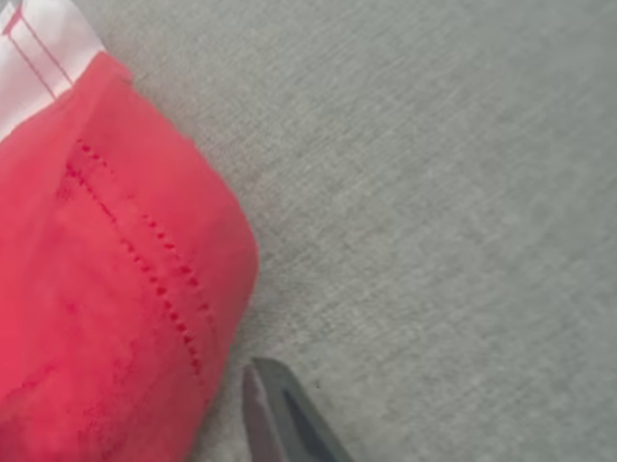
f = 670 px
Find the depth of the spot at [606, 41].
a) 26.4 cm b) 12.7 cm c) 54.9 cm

b)

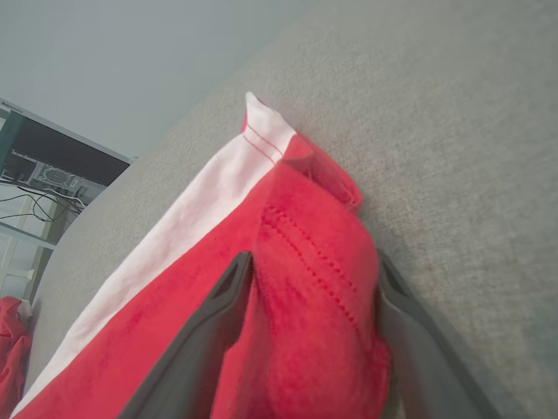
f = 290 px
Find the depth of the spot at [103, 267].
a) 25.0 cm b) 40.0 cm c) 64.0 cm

a)

